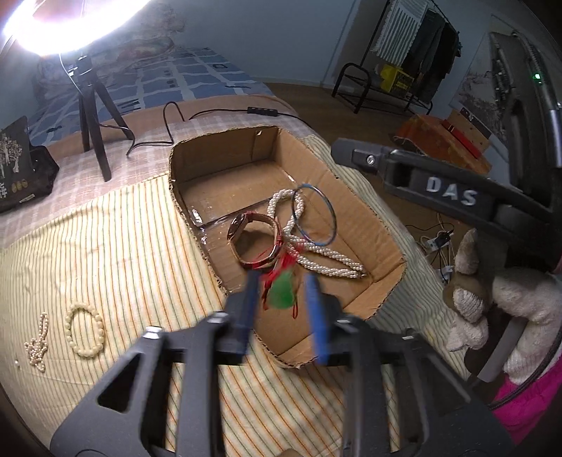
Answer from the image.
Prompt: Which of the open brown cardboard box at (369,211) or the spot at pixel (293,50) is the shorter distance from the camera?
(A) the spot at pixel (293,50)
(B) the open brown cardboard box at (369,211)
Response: (B)

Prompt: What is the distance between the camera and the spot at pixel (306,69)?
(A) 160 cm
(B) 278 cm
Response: (A)

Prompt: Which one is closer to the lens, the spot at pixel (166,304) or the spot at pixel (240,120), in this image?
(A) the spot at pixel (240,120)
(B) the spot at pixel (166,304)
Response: (B)

